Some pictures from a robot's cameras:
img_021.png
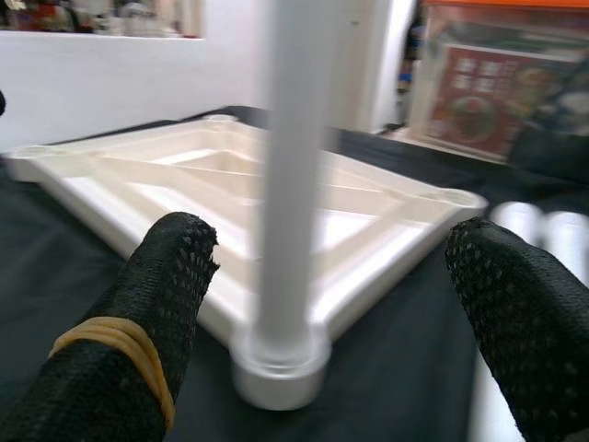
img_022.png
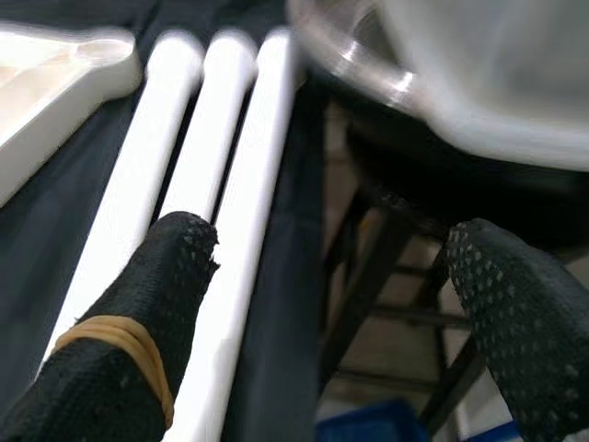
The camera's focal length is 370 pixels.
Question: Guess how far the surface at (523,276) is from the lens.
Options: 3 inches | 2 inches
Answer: 3 inches

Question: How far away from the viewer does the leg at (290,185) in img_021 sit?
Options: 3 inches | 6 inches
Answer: 6 inches

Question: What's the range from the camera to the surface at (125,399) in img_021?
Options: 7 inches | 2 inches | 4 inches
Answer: 2 inches

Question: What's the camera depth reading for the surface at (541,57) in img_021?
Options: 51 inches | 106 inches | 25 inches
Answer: 25 inches

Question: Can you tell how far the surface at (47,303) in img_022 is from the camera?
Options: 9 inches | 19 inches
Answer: 9 inches

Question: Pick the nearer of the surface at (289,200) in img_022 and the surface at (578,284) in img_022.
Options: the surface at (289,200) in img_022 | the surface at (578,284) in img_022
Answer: the surface at (578,284) in img_022

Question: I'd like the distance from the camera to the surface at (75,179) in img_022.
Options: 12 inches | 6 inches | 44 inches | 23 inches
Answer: 12 inches

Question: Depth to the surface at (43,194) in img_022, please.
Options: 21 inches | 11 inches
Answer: 11 inches

